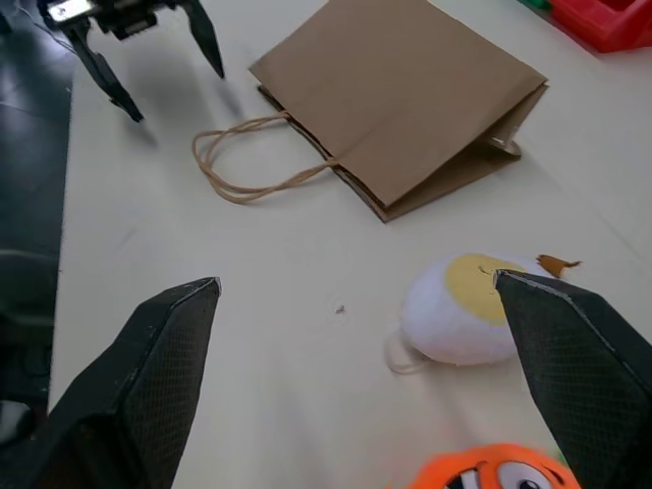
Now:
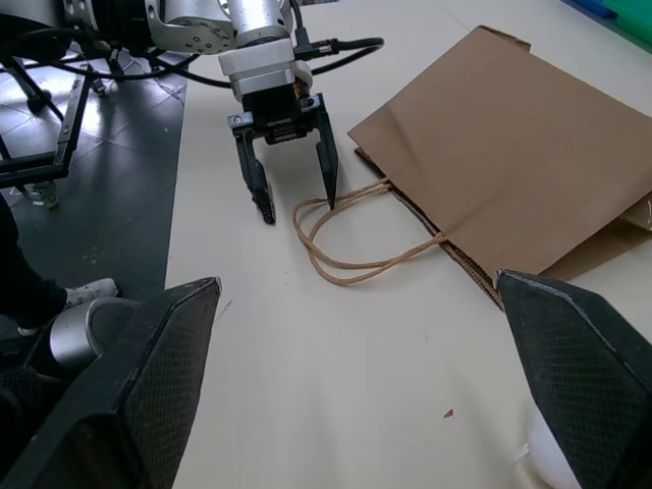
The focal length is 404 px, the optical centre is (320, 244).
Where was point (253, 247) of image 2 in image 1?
[152, 175]
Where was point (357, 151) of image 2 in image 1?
[259, 88]
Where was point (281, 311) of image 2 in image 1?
[181, 231]
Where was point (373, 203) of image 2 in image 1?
[271, 132]
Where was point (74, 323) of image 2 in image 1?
out of view
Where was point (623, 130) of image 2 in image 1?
[485, 62]
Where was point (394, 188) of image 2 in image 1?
[292, 120]
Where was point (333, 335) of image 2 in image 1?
[231, 249]
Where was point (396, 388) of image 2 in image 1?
[289, 289]
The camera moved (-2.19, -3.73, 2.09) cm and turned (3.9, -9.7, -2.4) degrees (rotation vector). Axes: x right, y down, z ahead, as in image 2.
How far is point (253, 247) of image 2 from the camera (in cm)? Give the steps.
Match in image 1: (152, 175)
Lens distortion: small
Without the rotation = (152, 175) rotated by (-3.9, 9.7, 2.4) degrees = (231, 201)
Shift in y = 201 − 247 = -46 px
Pixels from centre = 201 − 244 = -43 px
Depth = (focal length × move down − pixels from centre × move ahead) / shift = (404 × (-3.73) − (-43) × 2.09) / (-46) = (-1506.92 − (-89.87)) / (-46) = -1417.05 / (-46) = 30.8 cm
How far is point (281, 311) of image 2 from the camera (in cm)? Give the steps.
Match in image 1: (181, 231)
Lens distortion: small
Without the rotation = (181, 231) rotated by (-3.9, 9.7, 2.4) degrees = (254, 254)
Shift in y = 254 − 311 = -57 px
Pixels from centre = 254 − 244 = 10 px
Depth = (focal length × move down − pixels from centre × move ahead) / shift = (404 × (-3.73) − 10 × 2.09) / (-57) = (-1506.92 − 20.9) / (-57) = -1527.82 / (-57) = 26.8 cm
